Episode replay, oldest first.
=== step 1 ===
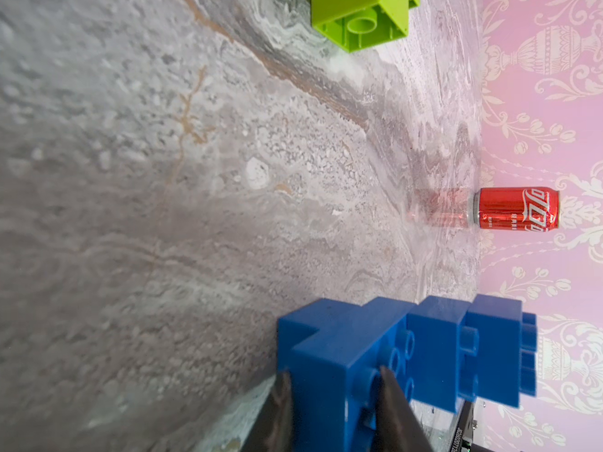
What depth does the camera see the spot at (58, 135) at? 6.6 cm
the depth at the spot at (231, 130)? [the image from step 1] 9.8 cm
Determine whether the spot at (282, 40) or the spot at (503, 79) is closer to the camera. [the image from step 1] The spot at (282, 40)
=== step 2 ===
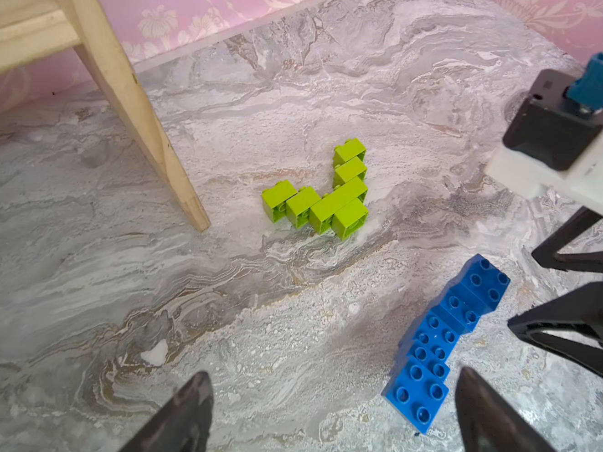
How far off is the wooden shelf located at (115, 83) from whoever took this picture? 17.1 cm
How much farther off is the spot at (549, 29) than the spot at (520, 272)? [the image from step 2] 21.3 cm
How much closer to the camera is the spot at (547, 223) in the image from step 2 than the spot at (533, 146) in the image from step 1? 20.1 cm
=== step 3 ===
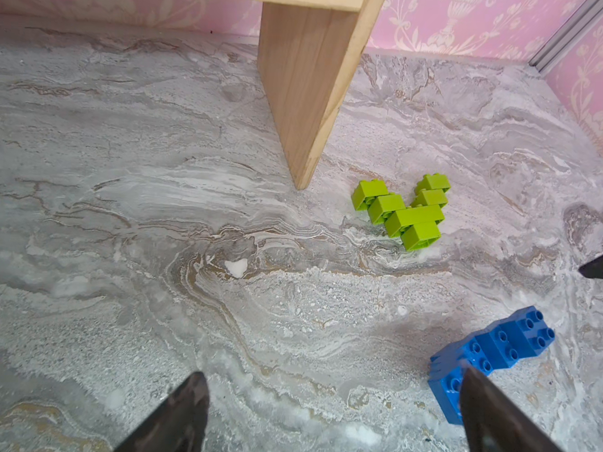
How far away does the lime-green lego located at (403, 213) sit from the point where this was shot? 34.1 cm
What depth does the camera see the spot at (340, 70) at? 22.2 cm
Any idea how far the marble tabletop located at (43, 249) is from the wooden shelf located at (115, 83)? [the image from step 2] 23.0 cm
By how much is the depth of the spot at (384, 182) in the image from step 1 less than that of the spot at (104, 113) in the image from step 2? 20.3 cm
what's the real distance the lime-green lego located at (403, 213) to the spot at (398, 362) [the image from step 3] 14.7 cm
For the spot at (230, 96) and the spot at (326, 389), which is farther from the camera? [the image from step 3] The spot at (230, 96)
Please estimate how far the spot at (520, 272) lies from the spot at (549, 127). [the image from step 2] 24.8 cm
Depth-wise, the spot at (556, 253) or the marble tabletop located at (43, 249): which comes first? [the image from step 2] The spot at (556, 253)
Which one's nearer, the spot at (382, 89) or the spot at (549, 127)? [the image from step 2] The spot at (549, 127)
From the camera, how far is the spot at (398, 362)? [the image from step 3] 30.2 cm
